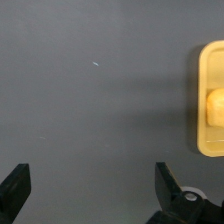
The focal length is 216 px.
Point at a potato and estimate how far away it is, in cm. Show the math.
Location: (222, 107)
Edge pixels: (222, 88), (222, 127)
Size in pixels = 127 − 88 = 39 px
Actual size ≈ 8.3 cm
Depth = focal length × actual size / size in pixels = 216 × 8.3 / 39 = 46.0 cm
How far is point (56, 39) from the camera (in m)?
0.46
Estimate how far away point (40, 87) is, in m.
0.49
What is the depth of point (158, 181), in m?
0.14
